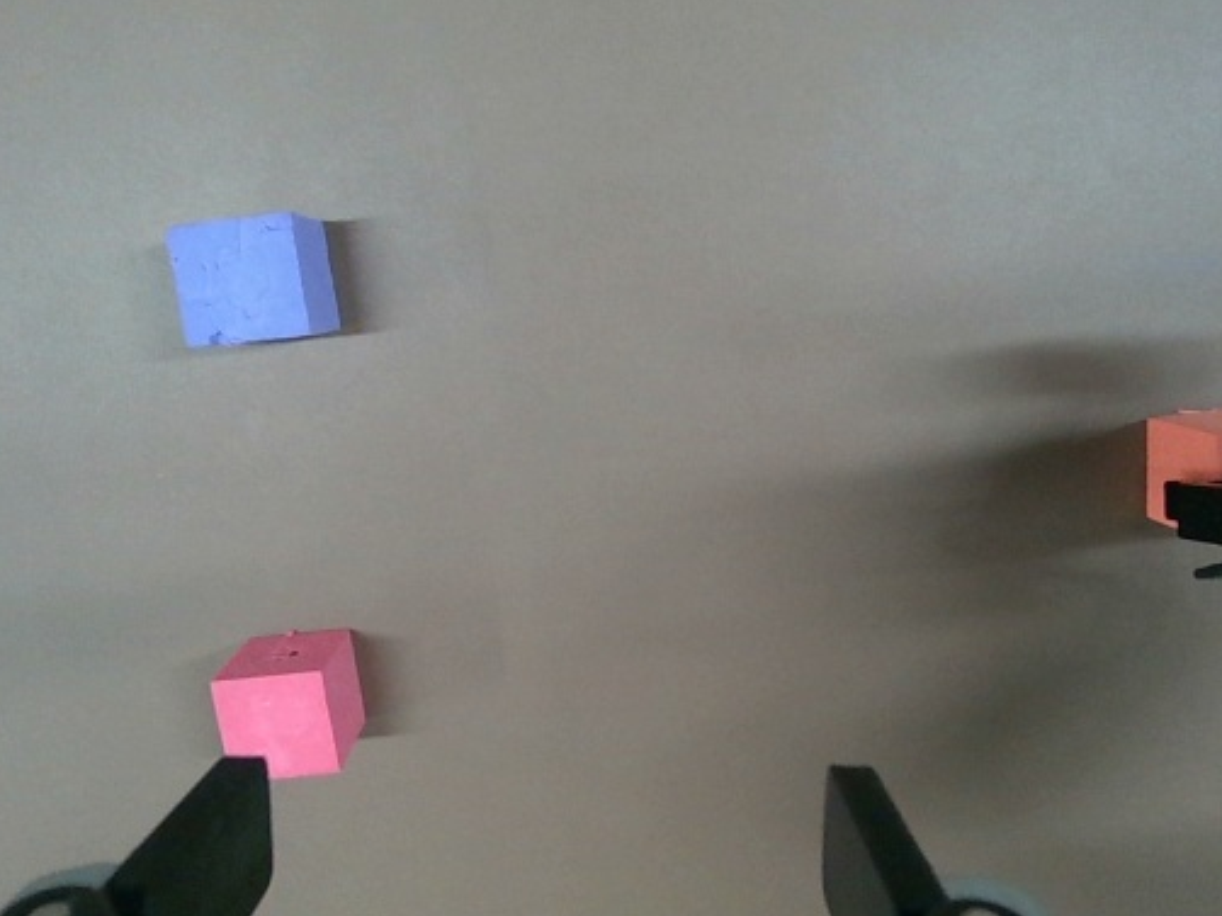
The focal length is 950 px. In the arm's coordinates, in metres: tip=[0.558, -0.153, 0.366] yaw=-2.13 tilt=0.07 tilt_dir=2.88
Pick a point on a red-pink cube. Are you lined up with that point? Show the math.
Red-pink cube: at (290, 693)
Going straight down, the gripper lands at: (576, 471)
Offset right in the image: about -0.152 m
Offset up in the image: about -0.106 m
Image right, in the arm's axes = (cos(yaw), sin(yaw)) = (cos(-2.13), sin(-2.13)) = (-0.531, -0.848)
Image up, in the arm's axes = (-sin(yaw), cos(yaw)) = (0.848, -0.531)
Move = offset right * image right + offset up * image up = -0.152 * (-0.531, -0.848) + (-0.106) * (0.848, -0.531) = (-0.009, 0.185) m
Goal = tip + move = (0.558, -0.153) + (-0.009, 0.185) = (0.549, 0.032) m
Length of the move = sqrt((-0.009)^2 + 0.185^2) = 0.185 m
Lined up (within 0.02 m)? 0.185 >= 0.02, so no
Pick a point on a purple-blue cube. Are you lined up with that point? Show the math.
Purple-blue cube: at (251, 275)
Going straight down, the gripper lands at: (576, 471)
Offset right in the image: about -0.153 m
Offset up in the image: about 0.108 m
Image right, in the arm's axes = (cos(yaw), sin(yaw)) = (cos(-2.13), sin(-2.13)) = (-0.531, -0.848)
Image up, in the arm's axes = (-sin(yaw), cos(yaw)) = (0.848, -0.531)
Move = offset right * image right + offset up * image up = -0.153 * (-0.531, -0.848) + 0.108 * (0.848, -0.531) = (0.173, 0.072) m
Goal = tip + move = (0.558, -0.153) + (0.173, 0.072) = (0.731, -0.081) m
Length of the move = sqrt(0.173^2 + 0.072^2) = 0.187 m
Lined up (within 0.02 m)? 0.187 >= 0.02, so no
